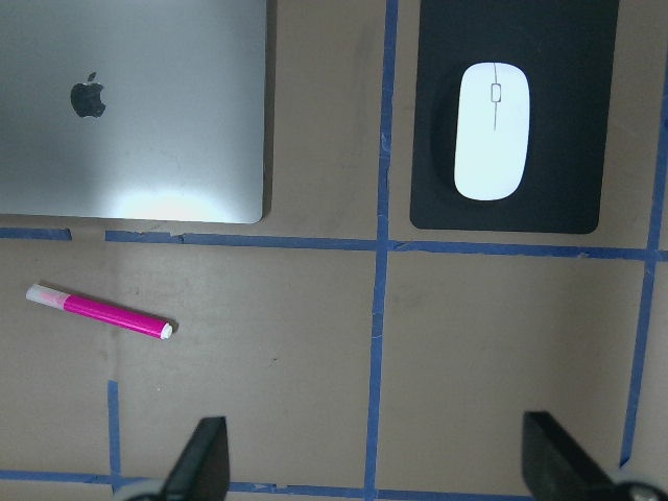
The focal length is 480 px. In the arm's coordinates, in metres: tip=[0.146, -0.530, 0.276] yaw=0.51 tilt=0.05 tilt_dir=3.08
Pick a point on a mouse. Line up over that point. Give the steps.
Mouse: at (495, 106)
Going straight down, the gripper lands at: (362, 293)
Offset right in the image ≈ 0.109 m
Offset up in the image ≈ 0.158 m
Image right, in the arm's axes = (cos(yaw), sin(yaw)) = (cos(0.51), sin(0.51)) = (0.873, 0.488)
Image up, in the arm's axes = (-sin(yaw), cos(yaw)) = (-0.488, 0.873)
Move = offset right · image right + offset up · image up = 0.109 · (0.873, 0.488) + 0.158 · (-0.488, 0.873) = (0.018, 0.191) m
New position = tip + move = (0.146, -0.530) + (0.018, 0.191) = (0.164, -0.339) m
Length of the move = √(0.018² + 0.191²) = 0.192 m
Lined up before moving (within 0.02 m)? 0.192 ≥ 0.02, so no
